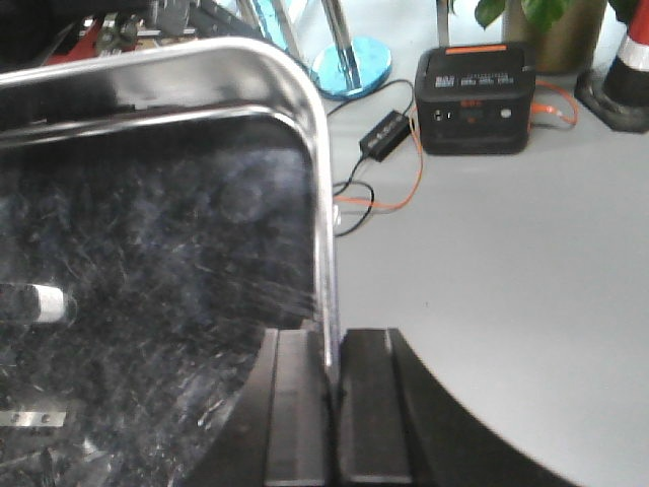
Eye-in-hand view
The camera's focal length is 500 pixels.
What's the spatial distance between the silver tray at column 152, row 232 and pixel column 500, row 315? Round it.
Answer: About 94 centimetres.
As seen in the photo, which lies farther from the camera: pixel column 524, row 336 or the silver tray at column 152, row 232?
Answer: Pixel column 524, row 336.
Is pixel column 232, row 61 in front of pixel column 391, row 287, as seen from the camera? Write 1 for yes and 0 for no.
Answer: 1
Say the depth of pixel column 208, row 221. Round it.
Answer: About 20 centimetres.
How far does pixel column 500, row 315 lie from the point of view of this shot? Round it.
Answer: About 102 centimetres.
